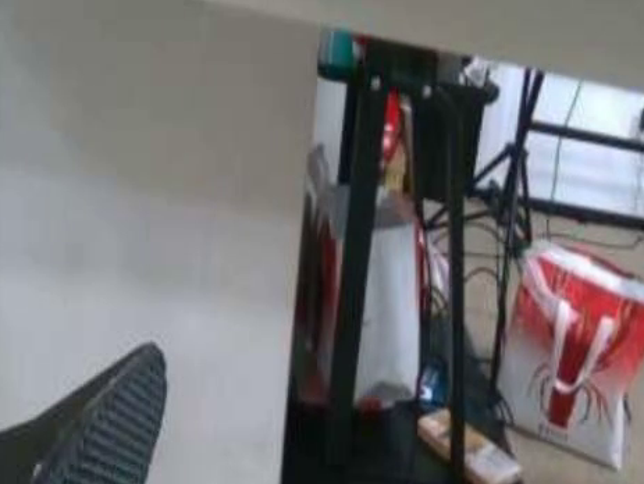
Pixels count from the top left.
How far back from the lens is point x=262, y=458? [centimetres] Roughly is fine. 94
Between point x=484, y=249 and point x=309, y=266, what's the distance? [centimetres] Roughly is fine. 129
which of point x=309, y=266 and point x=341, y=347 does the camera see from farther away point x=309, y=266
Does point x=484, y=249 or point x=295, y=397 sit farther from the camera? point x=484, y=249
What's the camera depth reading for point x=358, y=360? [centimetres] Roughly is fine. 113
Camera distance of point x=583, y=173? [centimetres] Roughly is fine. 288
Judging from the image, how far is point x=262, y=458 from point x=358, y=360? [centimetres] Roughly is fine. 24
